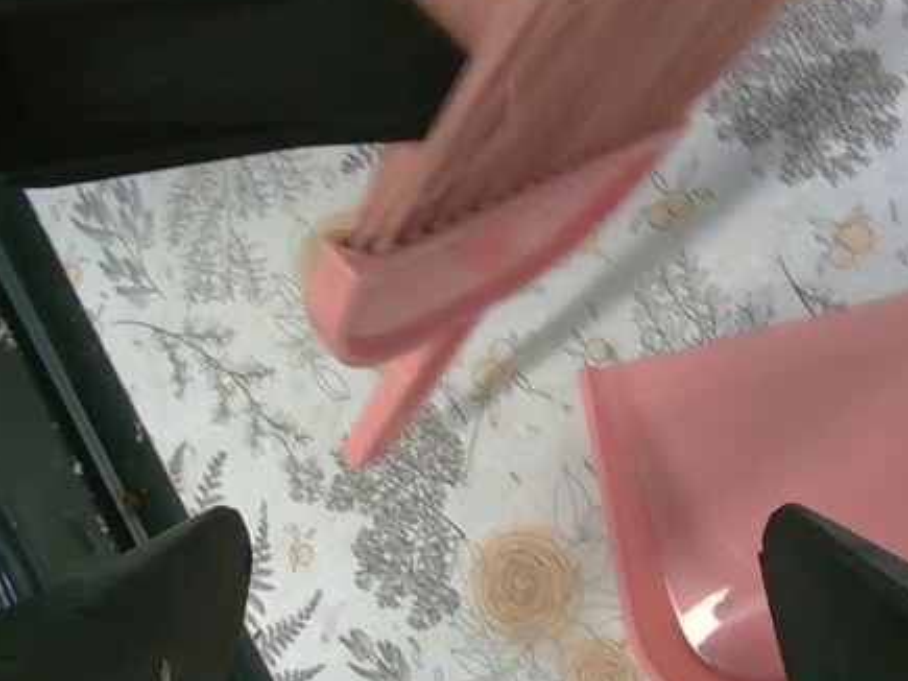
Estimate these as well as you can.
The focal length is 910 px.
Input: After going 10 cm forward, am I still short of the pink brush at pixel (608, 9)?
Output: No.
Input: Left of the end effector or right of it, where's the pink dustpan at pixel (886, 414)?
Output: Right.
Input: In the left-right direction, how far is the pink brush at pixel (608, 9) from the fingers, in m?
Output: Right: 0.016 m.
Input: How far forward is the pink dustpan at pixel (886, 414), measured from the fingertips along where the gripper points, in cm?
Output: 10.4 cm.
